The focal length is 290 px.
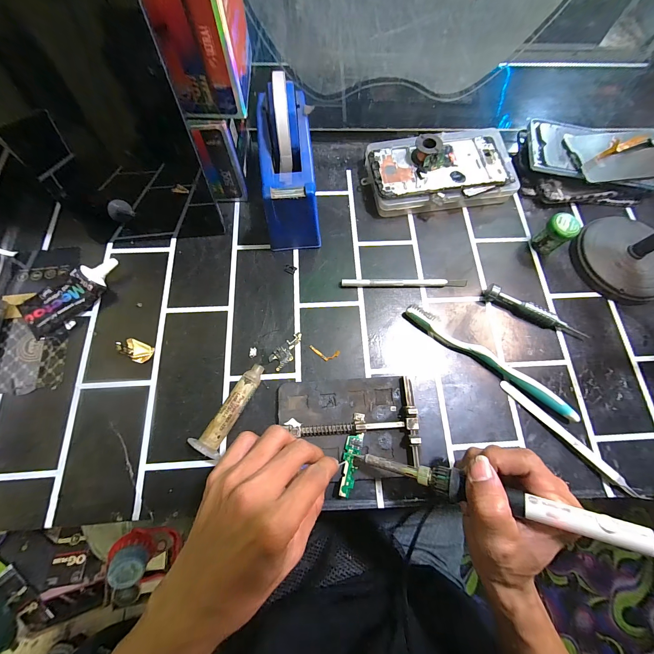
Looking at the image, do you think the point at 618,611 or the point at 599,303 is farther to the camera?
the point at 618,611

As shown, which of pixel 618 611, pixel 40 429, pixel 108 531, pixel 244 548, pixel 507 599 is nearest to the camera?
pixel 244 548

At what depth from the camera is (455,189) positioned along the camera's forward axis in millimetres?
332

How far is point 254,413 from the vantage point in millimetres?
276

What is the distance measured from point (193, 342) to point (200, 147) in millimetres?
193

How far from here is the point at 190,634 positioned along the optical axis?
0.168 m

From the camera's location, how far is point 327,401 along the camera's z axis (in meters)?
0.274

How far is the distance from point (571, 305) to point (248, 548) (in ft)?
1.263

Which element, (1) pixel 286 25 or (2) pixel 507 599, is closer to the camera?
(2) pixel 507 599

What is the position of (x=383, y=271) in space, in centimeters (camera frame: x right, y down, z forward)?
(6.4, -6.3, 32.7)

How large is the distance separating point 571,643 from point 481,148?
1389mm

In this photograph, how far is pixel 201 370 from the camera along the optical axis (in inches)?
11.28

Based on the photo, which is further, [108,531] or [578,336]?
[108,531]

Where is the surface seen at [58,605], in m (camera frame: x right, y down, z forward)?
(-0.680, 0.706, 0.725)

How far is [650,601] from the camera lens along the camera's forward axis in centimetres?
87.2

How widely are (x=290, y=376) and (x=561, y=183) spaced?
0.407 m

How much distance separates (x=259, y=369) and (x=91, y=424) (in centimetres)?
16.4

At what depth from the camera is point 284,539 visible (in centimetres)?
16.7

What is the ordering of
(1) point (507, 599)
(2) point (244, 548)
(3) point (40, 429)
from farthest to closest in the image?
(3) point (40, 429) → (1) point (507, 599) → (2) point (244, 548)

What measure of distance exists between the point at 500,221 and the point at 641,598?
4.327 feet

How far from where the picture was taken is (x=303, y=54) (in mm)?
302

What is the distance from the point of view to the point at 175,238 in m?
0.335

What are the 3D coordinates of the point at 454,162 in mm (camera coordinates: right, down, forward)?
(152, -196, 341)
